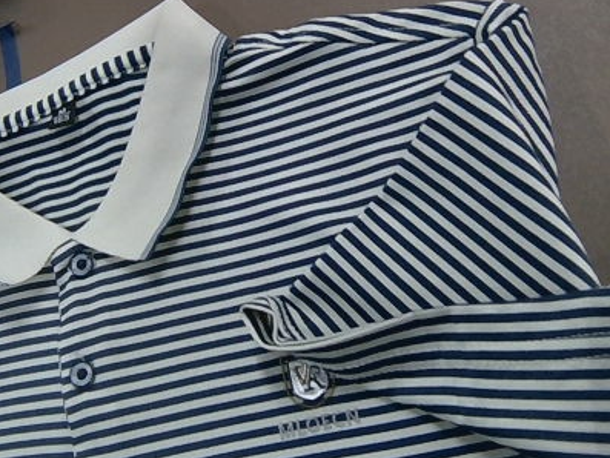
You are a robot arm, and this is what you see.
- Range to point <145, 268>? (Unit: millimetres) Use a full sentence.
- The camera is separated from point <145, 268> by 313 millimetres.
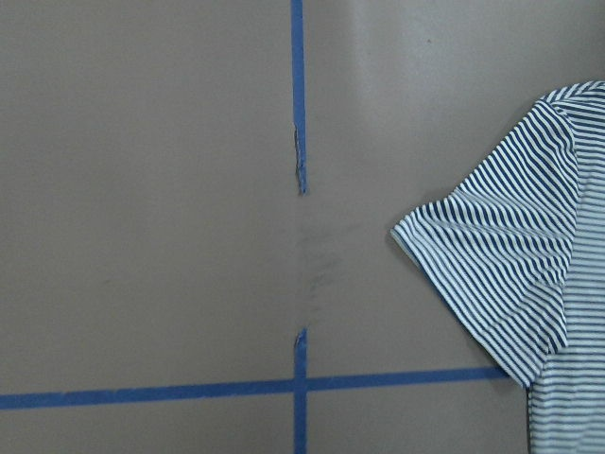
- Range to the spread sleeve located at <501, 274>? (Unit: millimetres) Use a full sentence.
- The camera is separated from the spread sleeve located at <501, 274> by 355 millimetres.
